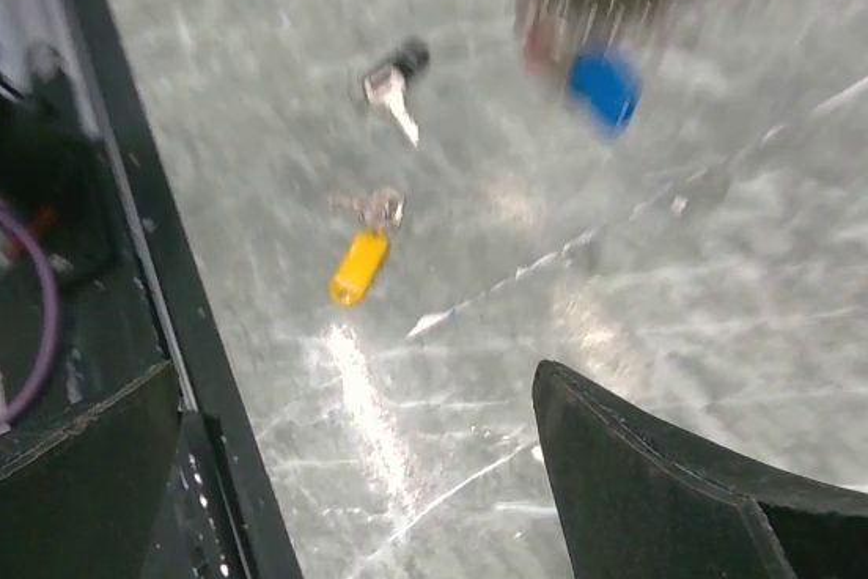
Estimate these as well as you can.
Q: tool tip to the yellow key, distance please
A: ~20.5 cm.
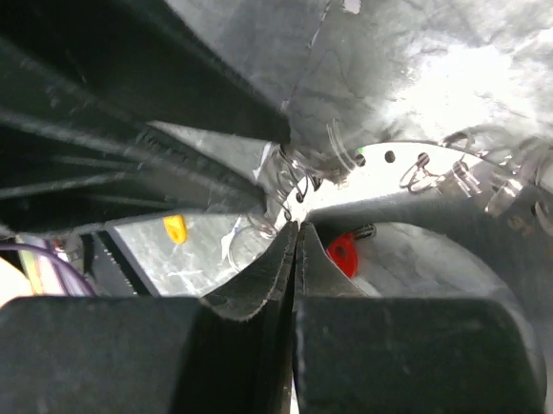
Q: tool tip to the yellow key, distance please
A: ~12.4 cm.
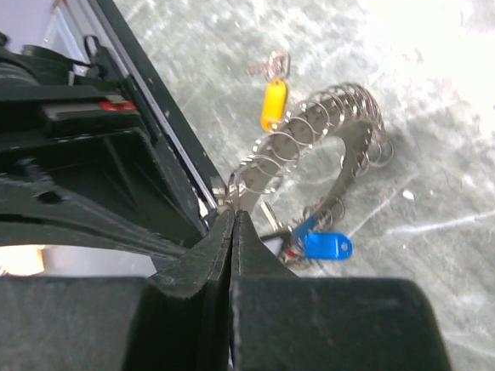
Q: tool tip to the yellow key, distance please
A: ~18.8 cm.
